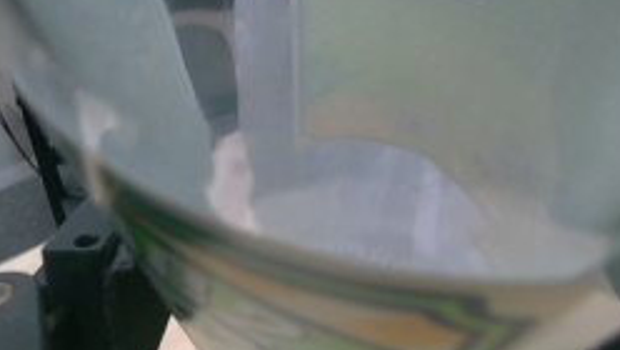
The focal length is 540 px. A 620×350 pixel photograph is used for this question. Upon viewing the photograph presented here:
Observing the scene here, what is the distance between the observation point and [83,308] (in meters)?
0.071

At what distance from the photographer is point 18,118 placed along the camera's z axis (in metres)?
1.412

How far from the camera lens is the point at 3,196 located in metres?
1.503

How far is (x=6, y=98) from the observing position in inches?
54.05

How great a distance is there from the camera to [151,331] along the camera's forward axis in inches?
3.27

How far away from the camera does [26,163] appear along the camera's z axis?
1.557 meters

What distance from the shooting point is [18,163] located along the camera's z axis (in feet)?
5.116
